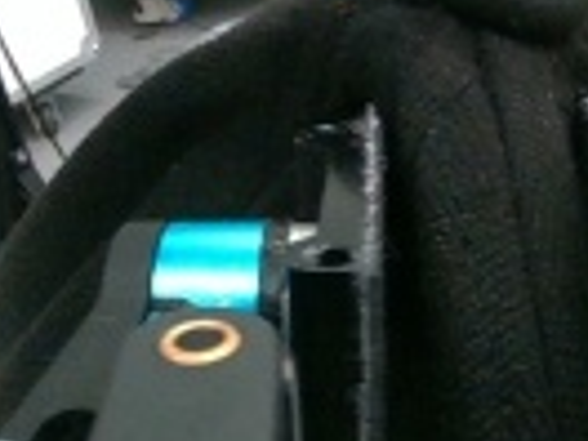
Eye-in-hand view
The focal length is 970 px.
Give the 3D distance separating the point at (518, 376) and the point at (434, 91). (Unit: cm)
3.4
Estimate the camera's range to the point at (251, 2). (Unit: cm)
282.5
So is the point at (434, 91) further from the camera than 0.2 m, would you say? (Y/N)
N
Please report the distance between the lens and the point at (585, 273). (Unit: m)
0.092
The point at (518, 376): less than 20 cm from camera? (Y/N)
Y
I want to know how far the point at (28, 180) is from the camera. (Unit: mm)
1446
